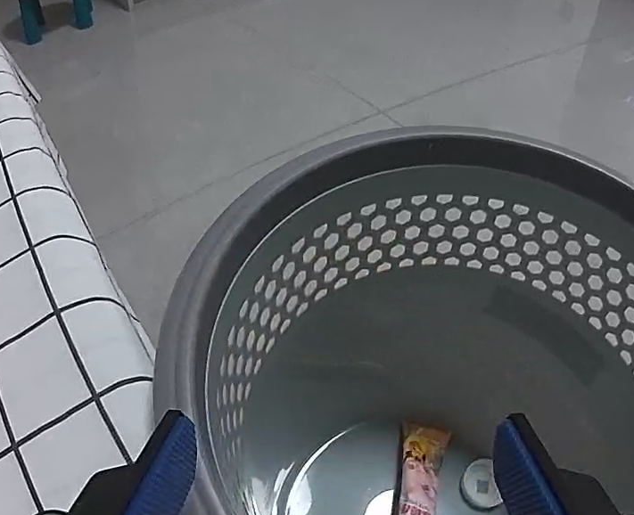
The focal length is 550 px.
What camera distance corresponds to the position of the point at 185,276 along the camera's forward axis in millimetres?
195

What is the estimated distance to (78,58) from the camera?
130.6 cm

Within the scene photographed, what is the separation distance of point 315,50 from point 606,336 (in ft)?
3.782

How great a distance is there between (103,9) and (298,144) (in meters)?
0.990

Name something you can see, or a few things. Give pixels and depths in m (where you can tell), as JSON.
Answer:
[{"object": "clear plastic cup", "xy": [481, 483]}, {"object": "grey perforated basket", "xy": [434, 183], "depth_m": 0.278}, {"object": "pink snack wrapper", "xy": [418, 491], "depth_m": 0.366}]

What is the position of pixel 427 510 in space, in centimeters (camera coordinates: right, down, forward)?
(7.8, 18.0, 35.5)

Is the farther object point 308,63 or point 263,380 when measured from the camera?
point 308,63

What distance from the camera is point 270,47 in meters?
1.291

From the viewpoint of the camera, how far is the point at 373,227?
285 millimetres

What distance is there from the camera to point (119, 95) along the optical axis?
1.163m

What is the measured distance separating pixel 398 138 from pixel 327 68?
1.041 metres

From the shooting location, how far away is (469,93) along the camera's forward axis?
1166 mm

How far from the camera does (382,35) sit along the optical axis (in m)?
1.346

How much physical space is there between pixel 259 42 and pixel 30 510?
1324 mm

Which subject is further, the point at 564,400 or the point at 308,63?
the point at 308,63

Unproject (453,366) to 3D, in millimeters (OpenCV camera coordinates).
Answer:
(96, 77, 372)

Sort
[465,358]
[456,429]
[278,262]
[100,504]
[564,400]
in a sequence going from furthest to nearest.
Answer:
[456,429] > [465,358] > [564,400] > [278,262] > [100,504]

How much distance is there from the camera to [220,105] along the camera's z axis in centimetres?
111.9
